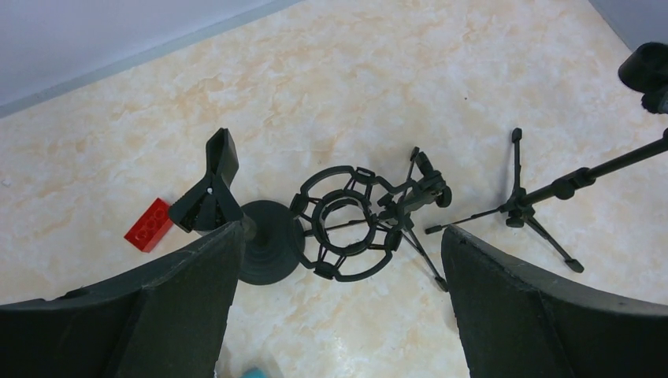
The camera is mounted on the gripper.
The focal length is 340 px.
i need the depth for the point at (310, 238)
a: 84cm
b: 290cm
c: 156cm
d: 46cm
d
how much behind the point at (269, 250) is the point at (83, 86)
a: 4cm
b: 7cm
c: 2cm
d: 12cm
b
Between the point at (243, 347) and the point at (233, 100), which is further from where the shot was taken?
a: the point at (243, 347)
b: the point at (233, 100)
b
What's the depth of the point at (244, 114) in this frame?
a: 73cm
b: 108cm
c: 50cm
c
